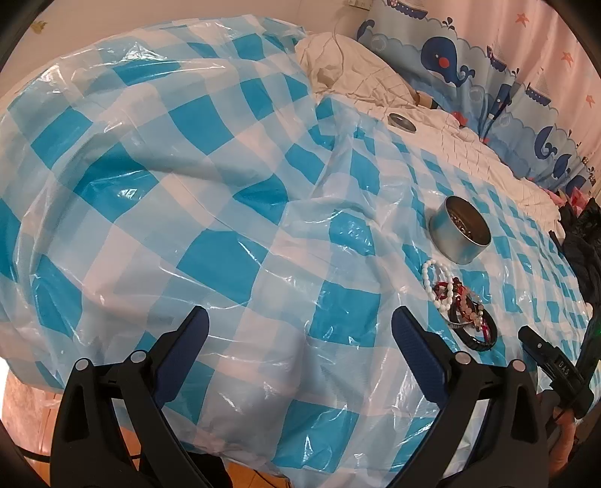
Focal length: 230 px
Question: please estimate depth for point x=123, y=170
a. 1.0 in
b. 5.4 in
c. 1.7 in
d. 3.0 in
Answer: b.

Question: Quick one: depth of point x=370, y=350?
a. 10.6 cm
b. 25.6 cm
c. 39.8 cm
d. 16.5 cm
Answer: d.

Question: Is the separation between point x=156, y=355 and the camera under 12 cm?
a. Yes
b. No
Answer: a.

